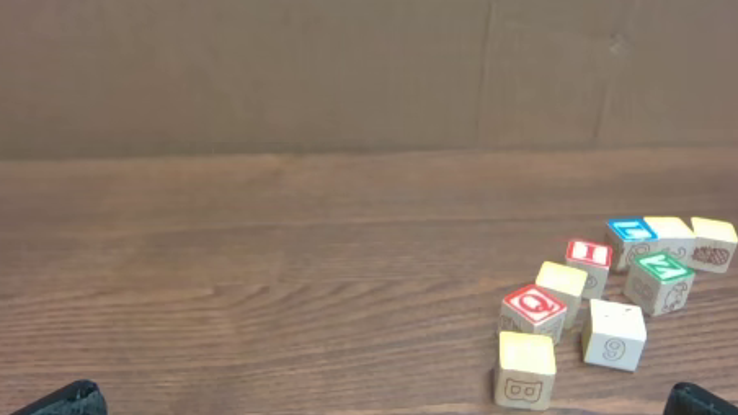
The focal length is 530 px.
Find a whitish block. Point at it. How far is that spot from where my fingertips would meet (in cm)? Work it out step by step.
Where the fingertips would meet: pixel (370, 411), depth ≈ 9.5 cm
Whitish block: pixel (524, 374), depth ≈ 28.8 cm
Forward = object depth - fingertip depth = 28.8 - 9.5 = 19.3 cm
Right of the fingertips ≈ 8.2 cm
Down from the fingertips ≈ 4.9 cm
Straight-line distance = √(forward² + right² + down²) = √(19.3² + 8.2² + 4.9²) = 21.5 cm
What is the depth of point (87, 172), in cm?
57.6
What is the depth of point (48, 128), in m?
0.603
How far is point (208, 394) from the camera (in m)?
0.309
